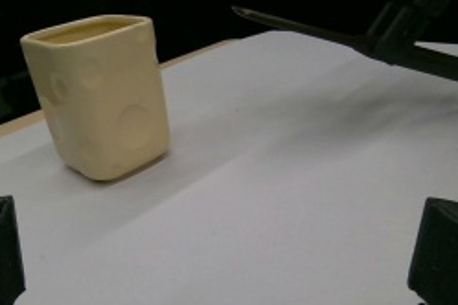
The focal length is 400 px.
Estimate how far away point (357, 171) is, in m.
0.302
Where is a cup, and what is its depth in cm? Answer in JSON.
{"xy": [91, 59], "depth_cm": 26.8}
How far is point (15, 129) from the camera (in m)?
0.458
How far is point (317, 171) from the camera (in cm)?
30.8
